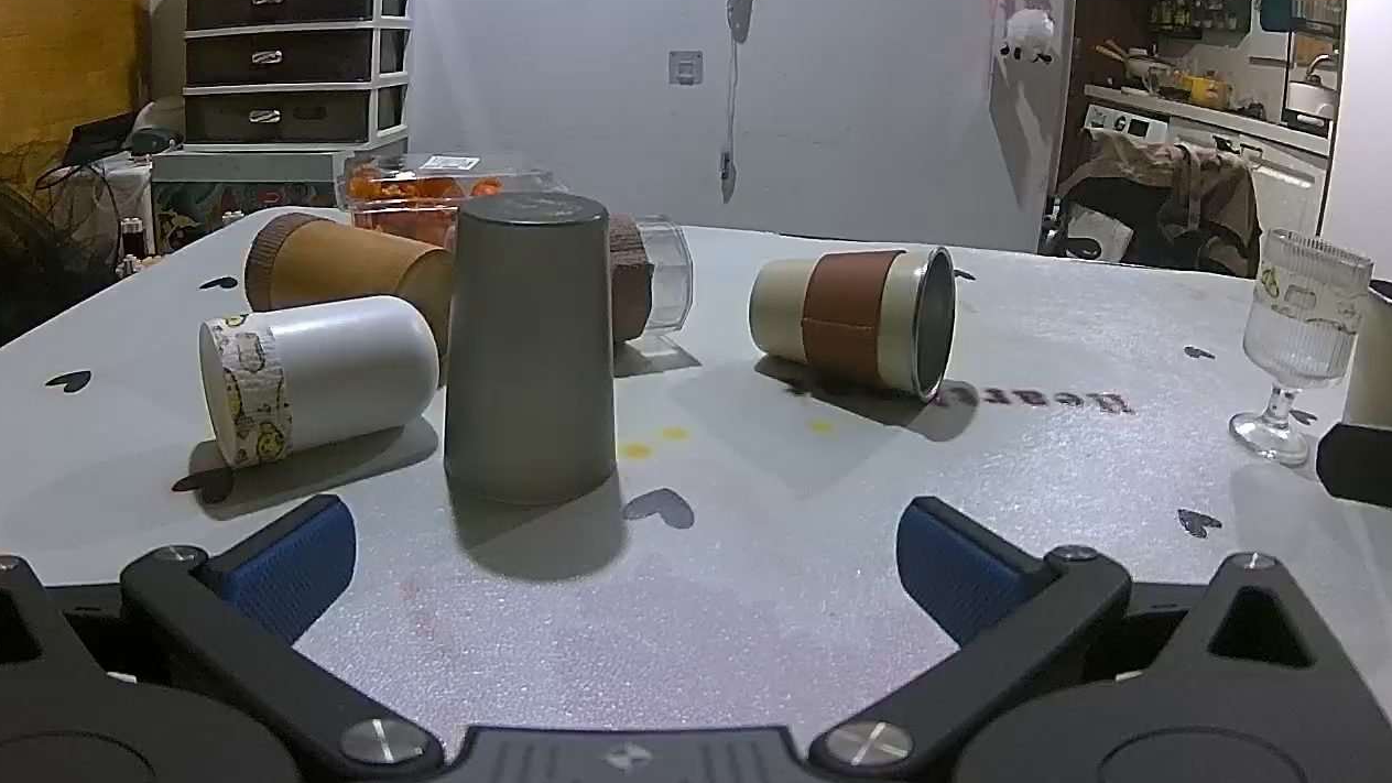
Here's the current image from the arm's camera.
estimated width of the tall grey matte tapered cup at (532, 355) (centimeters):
6.6
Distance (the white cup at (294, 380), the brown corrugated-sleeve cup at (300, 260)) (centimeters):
13.2
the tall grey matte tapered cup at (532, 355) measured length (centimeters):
12.5
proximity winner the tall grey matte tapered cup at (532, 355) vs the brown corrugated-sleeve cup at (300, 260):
tall grey matte tapered cup
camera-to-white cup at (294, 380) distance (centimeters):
31.4
